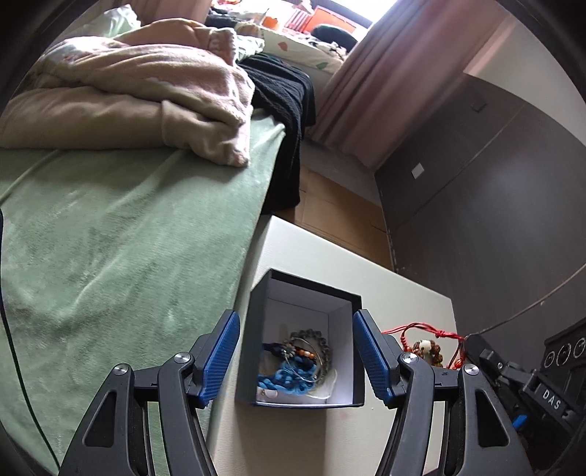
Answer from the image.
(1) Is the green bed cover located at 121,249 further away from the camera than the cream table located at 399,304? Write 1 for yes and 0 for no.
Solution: 0
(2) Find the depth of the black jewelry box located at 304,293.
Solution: Roughly 223 mm
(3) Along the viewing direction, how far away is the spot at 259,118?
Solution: Roughly 467 mm
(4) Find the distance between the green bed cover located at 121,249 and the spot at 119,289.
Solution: Roughly 47 mm
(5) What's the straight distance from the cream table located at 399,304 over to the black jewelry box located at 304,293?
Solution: Roughly 205 mm
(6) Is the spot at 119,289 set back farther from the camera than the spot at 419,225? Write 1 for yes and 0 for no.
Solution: 0
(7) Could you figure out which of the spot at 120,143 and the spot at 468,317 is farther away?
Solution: The spot at 468,317
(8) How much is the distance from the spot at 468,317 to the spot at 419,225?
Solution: Roughly 569 mm
